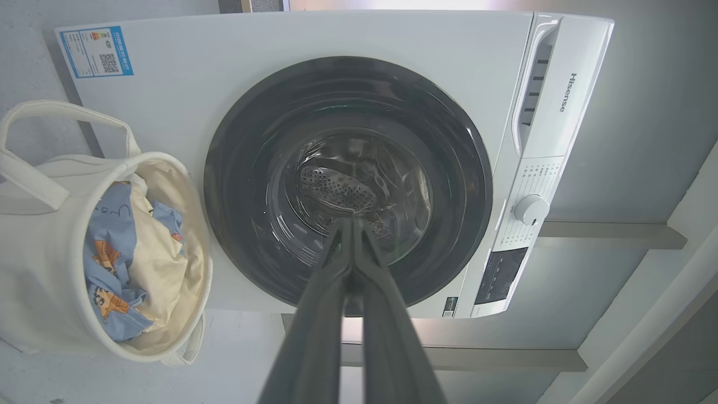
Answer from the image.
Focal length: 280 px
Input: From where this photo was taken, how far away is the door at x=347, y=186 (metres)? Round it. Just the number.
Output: 0.52
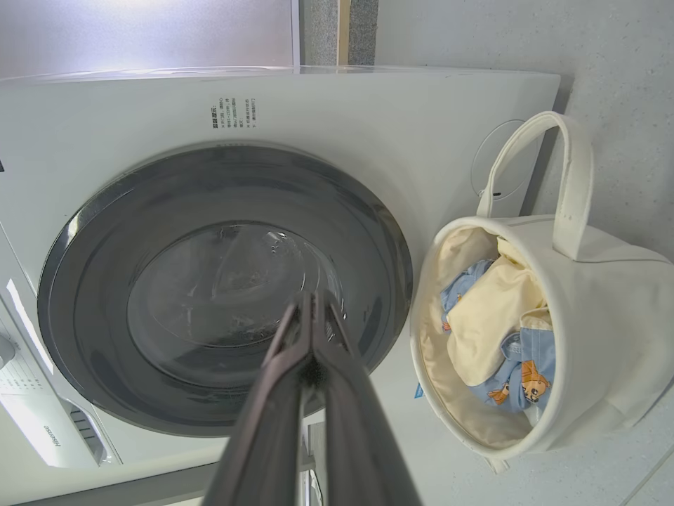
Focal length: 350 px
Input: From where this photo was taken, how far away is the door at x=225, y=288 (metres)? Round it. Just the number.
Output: 0.49
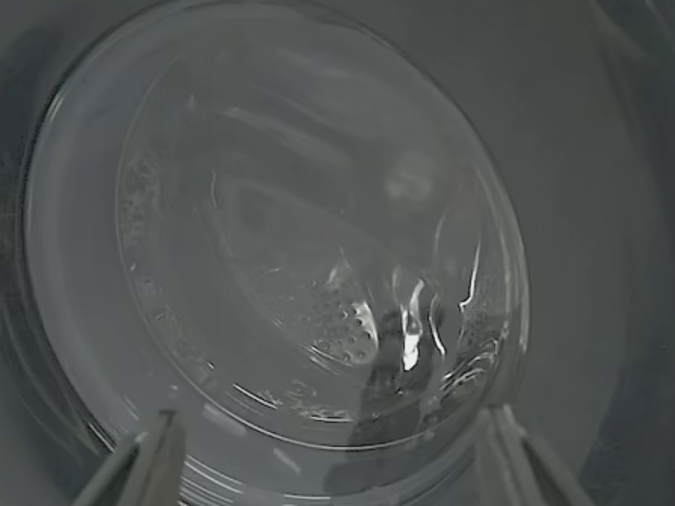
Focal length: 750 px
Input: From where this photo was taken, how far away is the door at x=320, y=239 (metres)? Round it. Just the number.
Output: 0.41
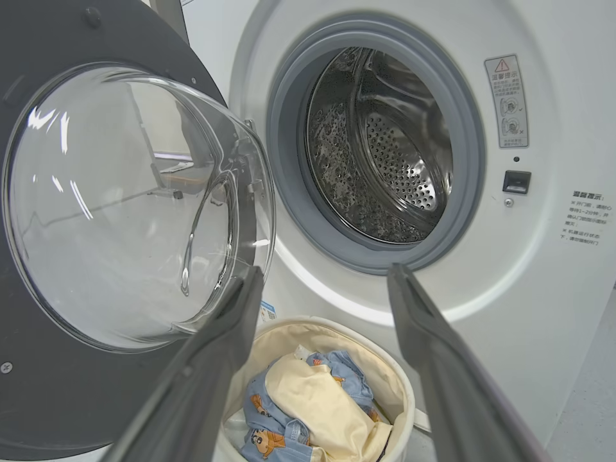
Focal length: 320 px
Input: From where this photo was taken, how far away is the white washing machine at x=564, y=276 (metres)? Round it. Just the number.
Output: 0.28
